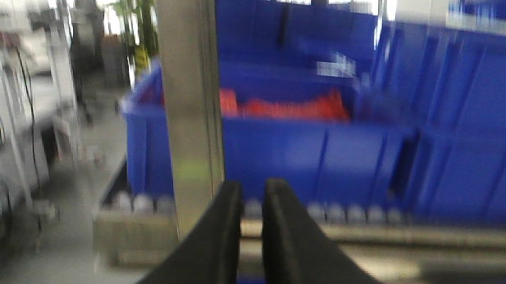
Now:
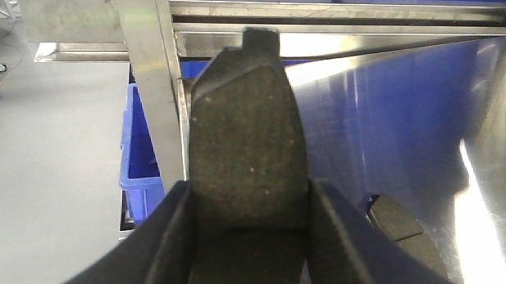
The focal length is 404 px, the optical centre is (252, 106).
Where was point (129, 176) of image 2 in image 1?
out of view
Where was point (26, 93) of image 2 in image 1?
[73, 245]
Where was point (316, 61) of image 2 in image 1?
out of view
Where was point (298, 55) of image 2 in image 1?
hidden
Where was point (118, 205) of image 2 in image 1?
out of view
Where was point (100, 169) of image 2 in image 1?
out of view
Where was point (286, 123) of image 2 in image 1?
moved
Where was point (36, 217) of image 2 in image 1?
out of view
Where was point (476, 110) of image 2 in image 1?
out of view
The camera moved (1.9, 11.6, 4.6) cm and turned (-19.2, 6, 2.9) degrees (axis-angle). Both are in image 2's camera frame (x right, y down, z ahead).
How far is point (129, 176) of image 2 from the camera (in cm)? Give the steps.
Match in image 1: out of view, so can't triangulate
Depth ≈ 83.0 cm
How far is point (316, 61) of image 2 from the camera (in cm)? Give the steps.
Match in image 1: out of view, so can't triangulate
Depth ≈ 60.6 cm
